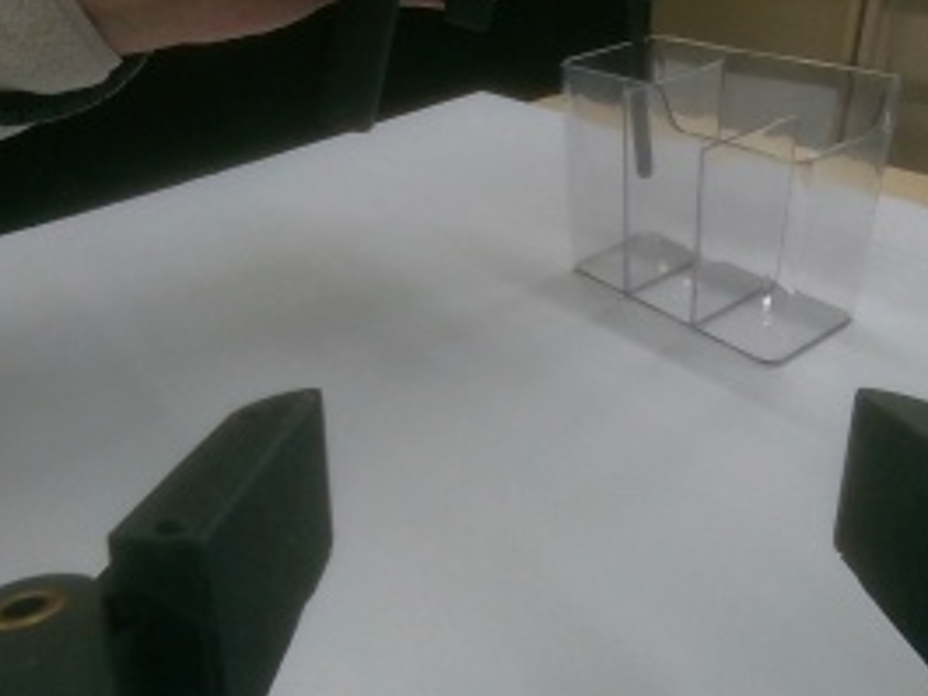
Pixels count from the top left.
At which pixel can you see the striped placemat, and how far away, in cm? This image doesn't seem to have a striped placemat in it.
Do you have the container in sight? yes
